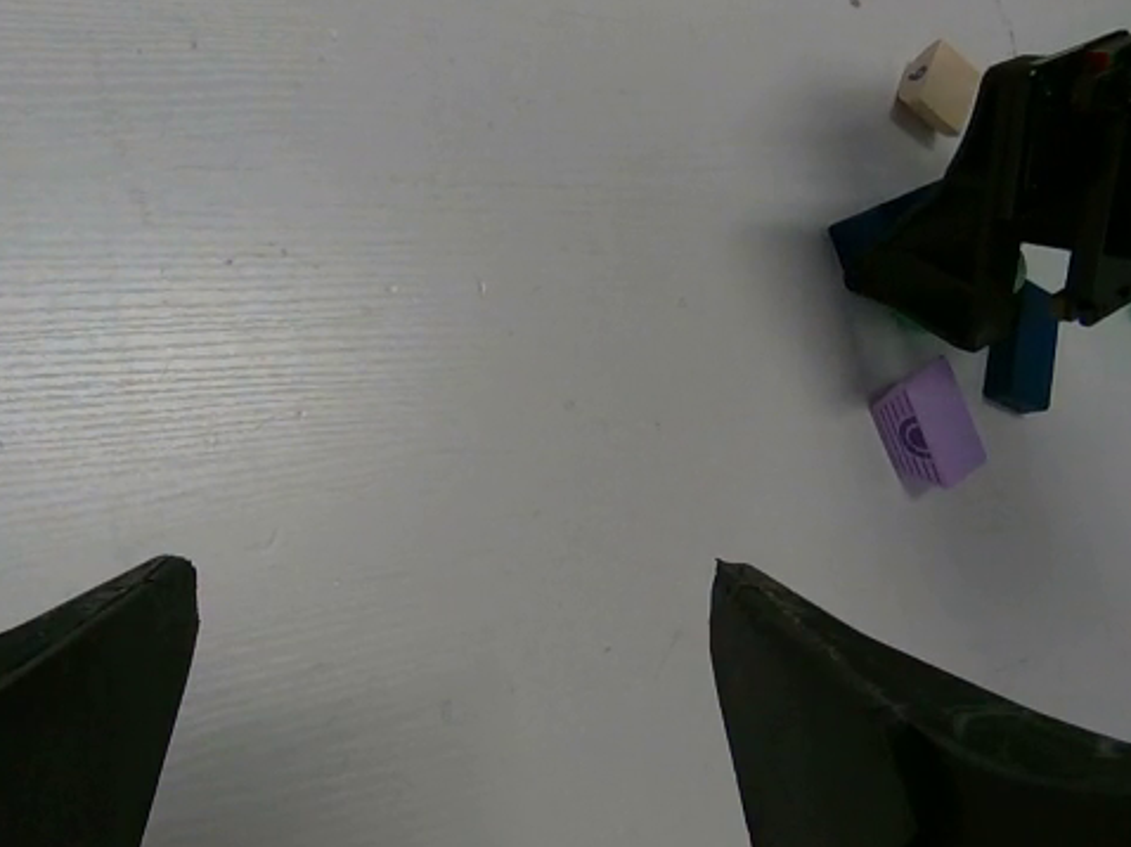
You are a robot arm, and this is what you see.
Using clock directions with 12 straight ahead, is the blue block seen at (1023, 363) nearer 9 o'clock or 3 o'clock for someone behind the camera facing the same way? 3 o'clock
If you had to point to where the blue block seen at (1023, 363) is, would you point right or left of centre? right
